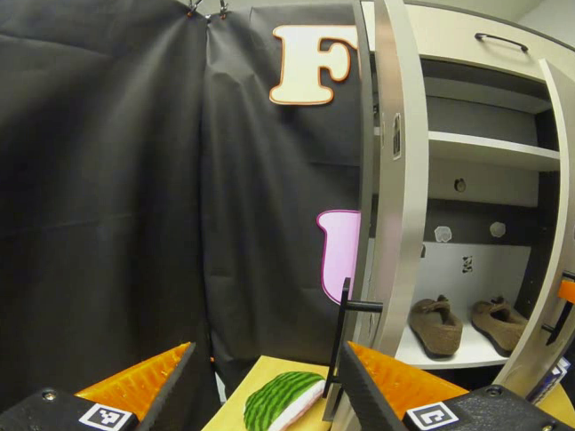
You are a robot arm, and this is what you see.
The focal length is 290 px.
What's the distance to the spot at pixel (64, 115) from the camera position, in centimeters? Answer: 34.4
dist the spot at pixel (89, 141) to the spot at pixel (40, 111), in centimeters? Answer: 12.2
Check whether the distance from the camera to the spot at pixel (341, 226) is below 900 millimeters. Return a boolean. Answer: True
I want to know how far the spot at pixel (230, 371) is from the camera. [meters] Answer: 0.781
